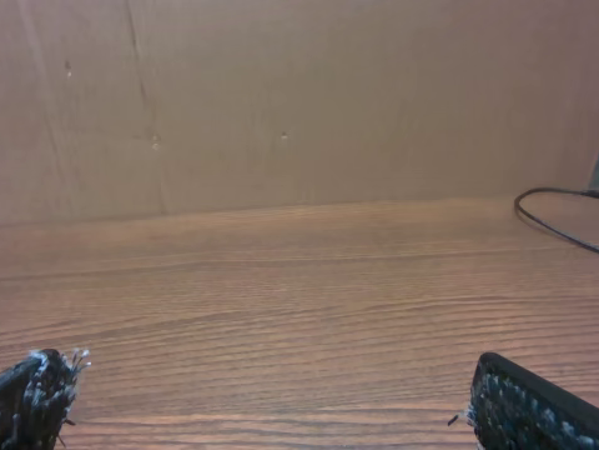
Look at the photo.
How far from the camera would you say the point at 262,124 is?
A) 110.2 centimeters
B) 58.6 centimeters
B
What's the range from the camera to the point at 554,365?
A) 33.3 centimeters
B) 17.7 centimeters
A
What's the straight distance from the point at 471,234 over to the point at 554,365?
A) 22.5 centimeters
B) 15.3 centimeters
A
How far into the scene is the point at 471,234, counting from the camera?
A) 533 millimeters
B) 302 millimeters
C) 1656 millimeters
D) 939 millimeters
A
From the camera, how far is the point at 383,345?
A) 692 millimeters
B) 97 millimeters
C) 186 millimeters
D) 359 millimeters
D
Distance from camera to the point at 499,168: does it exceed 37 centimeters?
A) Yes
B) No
A
